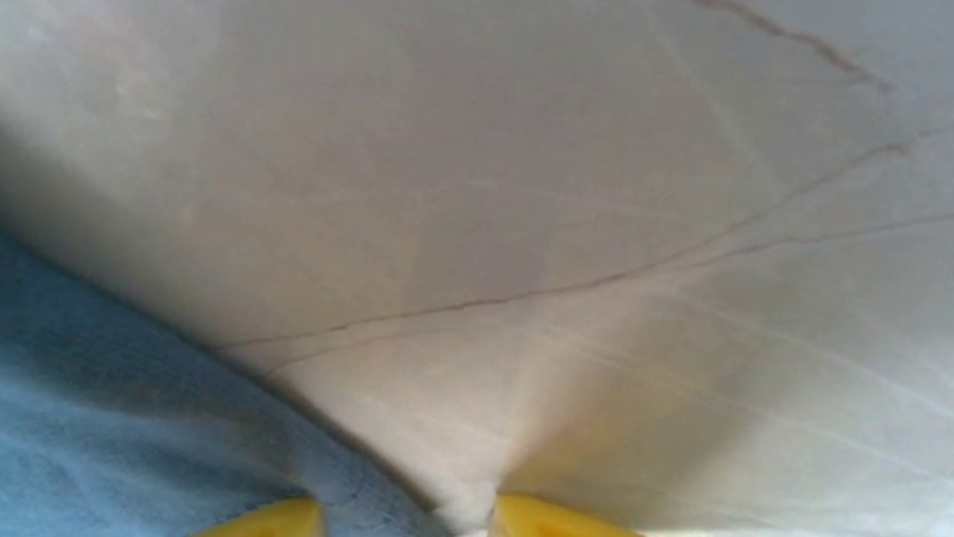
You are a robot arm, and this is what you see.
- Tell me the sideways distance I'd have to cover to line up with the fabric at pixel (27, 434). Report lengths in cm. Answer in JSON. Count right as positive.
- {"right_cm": -4.4}
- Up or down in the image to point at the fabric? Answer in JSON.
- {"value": "up"}
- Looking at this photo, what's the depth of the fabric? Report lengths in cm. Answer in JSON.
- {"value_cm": 8.2}
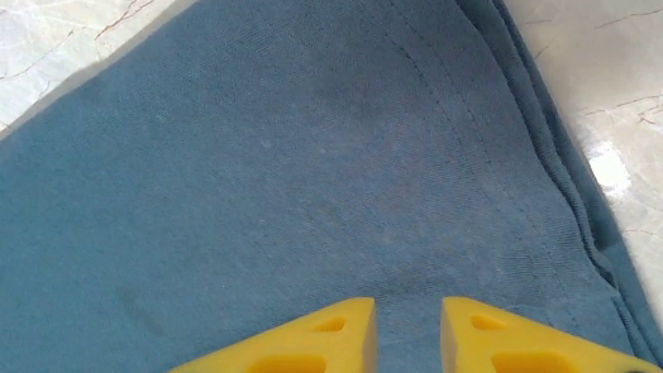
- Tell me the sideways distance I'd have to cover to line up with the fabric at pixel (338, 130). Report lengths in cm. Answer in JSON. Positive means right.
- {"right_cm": -1.9}
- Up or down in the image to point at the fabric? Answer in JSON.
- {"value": "up"}
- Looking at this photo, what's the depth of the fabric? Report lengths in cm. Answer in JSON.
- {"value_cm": 13.9}
